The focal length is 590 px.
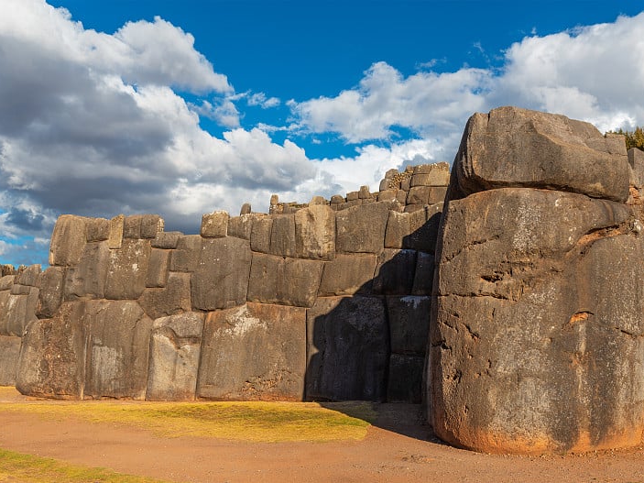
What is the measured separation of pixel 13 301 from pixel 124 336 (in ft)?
21.6

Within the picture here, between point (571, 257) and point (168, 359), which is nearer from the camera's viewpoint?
point (571, 257)

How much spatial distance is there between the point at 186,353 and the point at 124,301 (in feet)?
5.93

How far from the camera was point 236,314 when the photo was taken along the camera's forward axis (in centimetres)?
1154

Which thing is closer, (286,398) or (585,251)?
(585,251)

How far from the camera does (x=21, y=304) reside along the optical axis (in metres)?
16.2

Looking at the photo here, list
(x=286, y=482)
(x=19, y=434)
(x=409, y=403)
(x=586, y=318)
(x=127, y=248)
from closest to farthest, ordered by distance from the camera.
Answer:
(x=286, y=482) → (x=586, y=318) → (x=19, y=434) → (x=409, y=403) → (x=127, y=248)

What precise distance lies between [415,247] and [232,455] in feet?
18.4

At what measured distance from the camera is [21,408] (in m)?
10.6

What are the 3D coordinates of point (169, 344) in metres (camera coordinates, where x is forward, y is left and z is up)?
(11.59, 2.99, -2.01)

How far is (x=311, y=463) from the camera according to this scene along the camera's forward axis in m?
6.53

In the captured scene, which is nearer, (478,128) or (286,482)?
(286,482)

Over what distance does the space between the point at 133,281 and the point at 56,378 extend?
8.29 ft

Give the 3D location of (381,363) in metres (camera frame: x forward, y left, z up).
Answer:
(10.74, -1.07, -2.19)

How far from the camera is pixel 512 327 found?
6870mm

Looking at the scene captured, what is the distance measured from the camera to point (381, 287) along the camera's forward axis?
36.5 feet

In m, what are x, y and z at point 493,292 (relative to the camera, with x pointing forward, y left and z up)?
(7.09, -2.02, -0.61)

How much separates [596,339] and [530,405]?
1104mm

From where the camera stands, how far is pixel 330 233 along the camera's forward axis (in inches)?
463

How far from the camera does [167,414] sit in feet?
32.2

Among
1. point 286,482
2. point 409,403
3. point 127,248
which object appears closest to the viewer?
point 286,482

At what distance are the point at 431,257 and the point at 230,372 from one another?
4.35m

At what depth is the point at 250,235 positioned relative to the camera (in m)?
12.0
